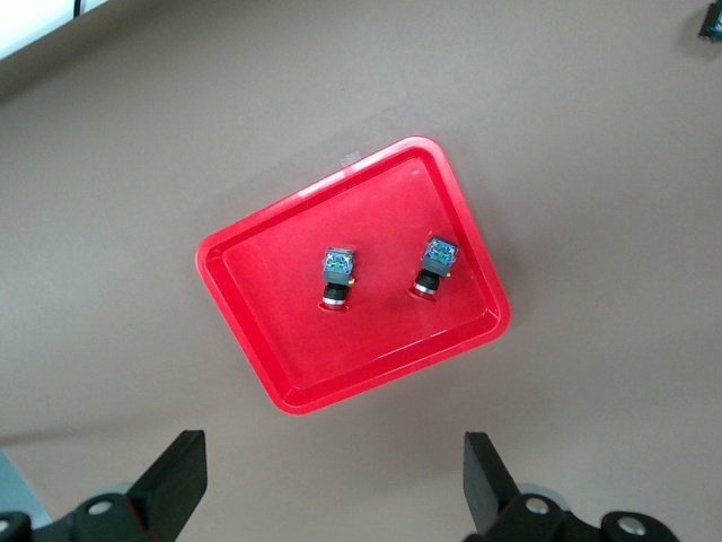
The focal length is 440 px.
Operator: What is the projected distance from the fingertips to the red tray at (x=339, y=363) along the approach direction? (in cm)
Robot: About 42.0 centimetres.
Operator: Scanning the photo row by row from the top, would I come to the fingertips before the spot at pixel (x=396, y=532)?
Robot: Yes.
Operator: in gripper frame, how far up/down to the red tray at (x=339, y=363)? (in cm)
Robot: Down by 9.2 centimetres.
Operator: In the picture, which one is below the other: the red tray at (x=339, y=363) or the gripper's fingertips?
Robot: The gripper's fingertips.
